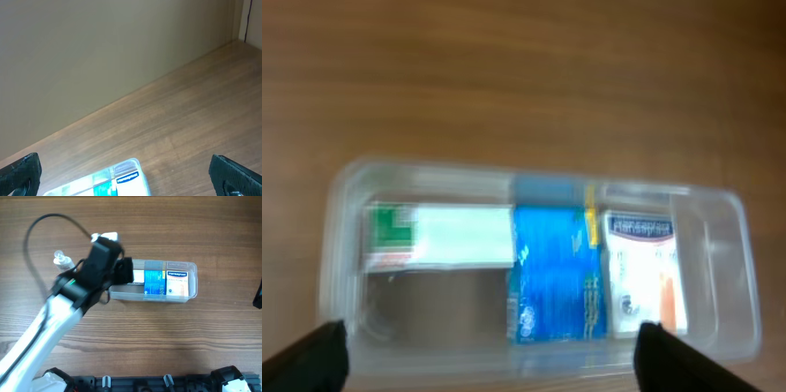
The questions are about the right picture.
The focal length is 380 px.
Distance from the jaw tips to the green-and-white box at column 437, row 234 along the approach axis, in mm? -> 182 mm.
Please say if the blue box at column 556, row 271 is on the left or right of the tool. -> Right.
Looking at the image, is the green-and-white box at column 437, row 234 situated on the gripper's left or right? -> Left.
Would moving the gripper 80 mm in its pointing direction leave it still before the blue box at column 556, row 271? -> Yes.
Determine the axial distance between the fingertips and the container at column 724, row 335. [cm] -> 23 cm.
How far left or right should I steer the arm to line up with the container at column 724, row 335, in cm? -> Right: 25 cm.
